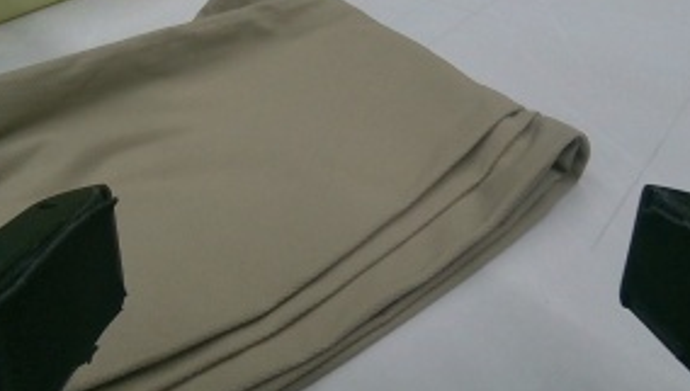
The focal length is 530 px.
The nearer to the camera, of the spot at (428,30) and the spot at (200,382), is the spot at (200,382).
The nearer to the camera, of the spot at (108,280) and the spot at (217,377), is the spot at (108,280).
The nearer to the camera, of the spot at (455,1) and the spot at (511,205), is the spot at (511,205).
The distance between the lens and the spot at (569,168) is 7.9 in.
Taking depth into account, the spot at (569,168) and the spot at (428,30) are 5.2 in apart.
